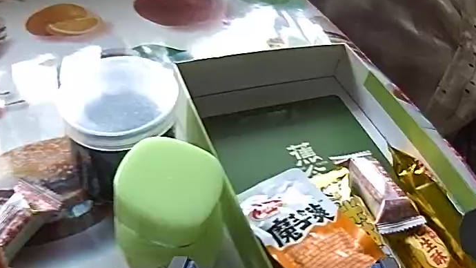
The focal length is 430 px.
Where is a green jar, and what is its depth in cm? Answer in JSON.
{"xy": [165, 184], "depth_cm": 18.4}
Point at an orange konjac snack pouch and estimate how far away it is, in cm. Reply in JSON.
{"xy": [315, 240], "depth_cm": 22.4}
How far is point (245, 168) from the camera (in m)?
0.280
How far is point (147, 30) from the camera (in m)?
0.373
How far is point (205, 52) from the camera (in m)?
0.363
